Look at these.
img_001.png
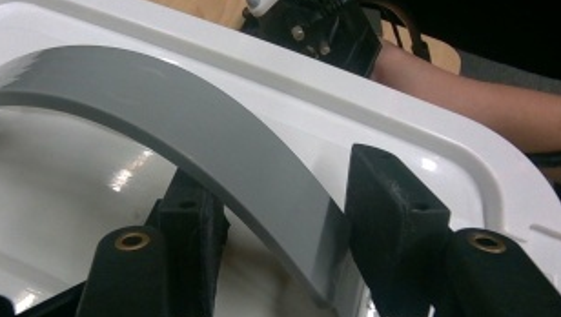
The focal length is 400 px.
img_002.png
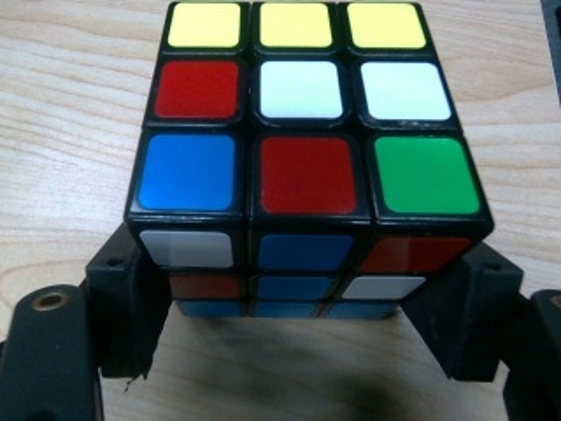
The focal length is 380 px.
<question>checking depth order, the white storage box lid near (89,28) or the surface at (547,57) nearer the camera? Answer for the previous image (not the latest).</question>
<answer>the white storage box lid near (89,28)</answer>
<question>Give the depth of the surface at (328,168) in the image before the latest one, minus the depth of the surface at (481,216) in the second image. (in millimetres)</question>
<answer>86 mm</answer>
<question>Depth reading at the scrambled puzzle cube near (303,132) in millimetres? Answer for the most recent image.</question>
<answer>61 mm</answer>
